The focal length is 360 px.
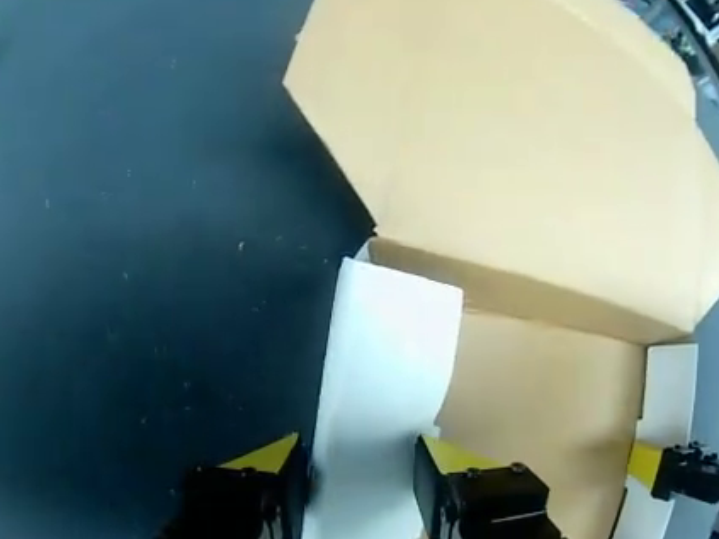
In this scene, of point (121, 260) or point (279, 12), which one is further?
point (279, 12)

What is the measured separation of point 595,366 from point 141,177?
0.787 feet

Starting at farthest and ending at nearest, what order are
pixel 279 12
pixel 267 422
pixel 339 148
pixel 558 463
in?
pixel 279 12, pixel 558 463, pixel 267 422, pixel 339 148

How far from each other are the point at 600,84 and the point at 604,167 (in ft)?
0.153

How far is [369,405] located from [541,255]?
75 mm

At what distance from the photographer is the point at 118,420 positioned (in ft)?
0.357

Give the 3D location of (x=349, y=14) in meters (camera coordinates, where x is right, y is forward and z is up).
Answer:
(-0.003, 0.099, 0.088)

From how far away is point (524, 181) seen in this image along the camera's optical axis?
11.0 cm

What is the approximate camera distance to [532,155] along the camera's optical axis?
0.111m

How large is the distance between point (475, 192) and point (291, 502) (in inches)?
4.25

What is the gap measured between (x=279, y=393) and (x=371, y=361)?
4.5cm

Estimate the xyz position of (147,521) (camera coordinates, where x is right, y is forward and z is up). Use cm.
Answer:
(-9.0, 10.1, -10.1)

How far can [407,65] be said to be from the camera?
0.102 meters

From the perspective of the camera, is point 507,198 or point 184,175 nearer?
point 507,198

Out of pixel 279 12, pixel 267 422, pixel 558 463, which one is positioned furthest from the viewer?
pixel 279 12

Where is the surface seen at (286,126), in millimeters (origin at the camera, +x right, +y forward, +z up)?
(-32, 148, 64)

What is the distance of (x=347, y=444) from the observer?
0.098 m

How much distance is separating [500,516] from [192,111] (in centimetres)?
18.7

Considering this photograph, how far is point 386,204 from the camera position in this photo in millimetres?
101

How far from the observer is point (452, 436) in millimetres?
135

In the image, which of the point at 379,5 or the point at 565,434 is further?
the point at 565,434

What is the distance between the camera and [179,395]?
0.383ft

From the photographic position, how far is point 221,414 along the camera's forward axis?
119mm
